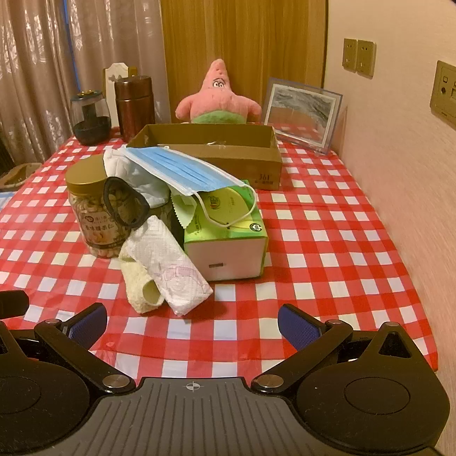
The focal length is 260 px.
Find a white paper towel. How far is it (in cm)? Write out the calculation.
Pixel: (151, 244)
Opposite edges: (137, 228), (197, 304)
Span in the image = √((197 - 137)² + (304 - 228)²) = 97 px
Physical span ≈ 12.0 cm
Distance = focal length × physical span / span in the image = 260 × 12.0 / 97 = 32.2 cm
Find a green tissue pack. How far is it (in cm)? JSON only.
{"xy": [233, 252], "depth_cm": 31.3}
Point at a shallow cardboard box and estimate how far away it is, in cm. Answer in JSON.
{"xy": [246, 151], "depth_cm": 63.3}
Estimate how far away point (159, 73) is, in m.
1.395
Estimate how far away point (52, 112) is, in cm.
160.7
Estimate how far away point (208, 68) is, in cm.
68.5
